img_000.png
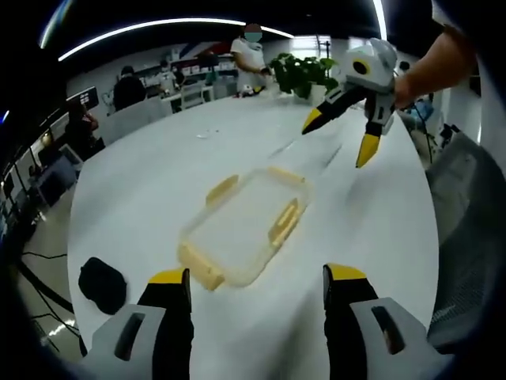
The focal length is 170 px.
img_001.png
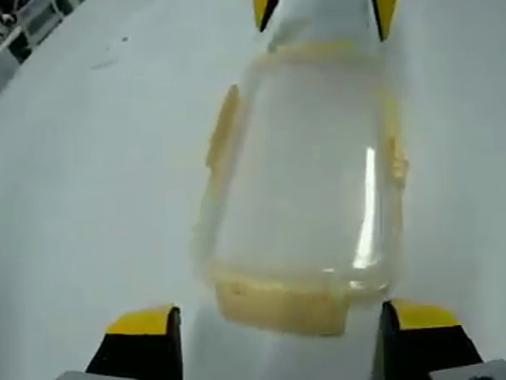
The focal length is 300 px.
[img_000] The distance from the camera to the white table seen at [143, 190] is 27 cm.
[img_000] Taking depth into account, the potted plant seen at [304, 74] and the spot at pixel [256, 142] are 53 cm apart.
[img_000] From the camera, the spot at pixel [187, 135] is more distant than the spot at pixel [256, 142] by 9 cm.
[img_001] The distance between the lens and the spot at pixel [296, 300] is 13 cm.
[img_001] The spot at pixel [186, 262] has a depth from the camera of 17 cm.
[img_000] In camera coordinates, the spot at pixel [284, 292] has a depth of 14 cm.
